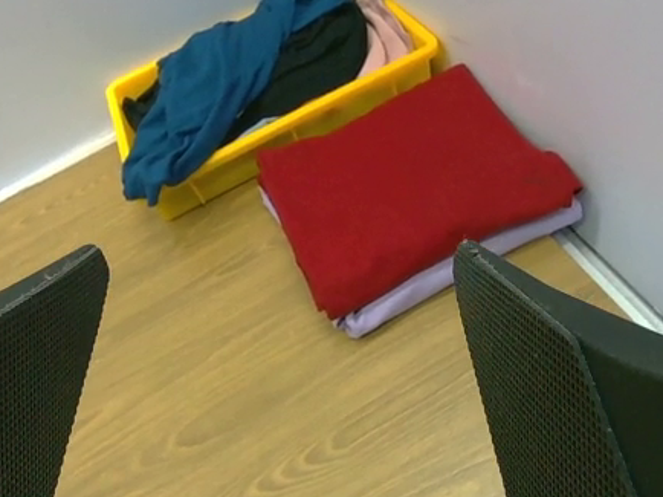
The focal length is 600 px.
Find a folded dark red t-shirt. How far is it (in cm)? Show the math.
Pixel: (411, 175)
Opposite edges: (289, 240), (520, 132)
Apparent size = √((520 - 289)² + (240 - 132)²) = 255 px
Physical size ≈ 24.0 cm
Distance from the camera = focal length · physical size / apparent size = 600 · 24.0 / 255 = 56.5 cm
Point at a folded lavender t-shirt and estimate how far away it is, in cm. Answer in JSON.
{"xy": [391, 303], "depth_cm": 50.3}
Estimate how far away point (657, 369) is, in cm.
7.1
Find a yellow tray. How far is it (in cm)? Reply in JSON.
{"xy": [274, 133], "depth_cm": 63.6}
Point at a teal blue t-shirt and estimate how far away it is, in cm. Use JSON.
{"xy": [208, 86], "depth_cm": 65.4}
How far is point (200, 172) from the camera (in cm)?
63.1
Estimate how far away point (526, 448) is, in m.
0.10
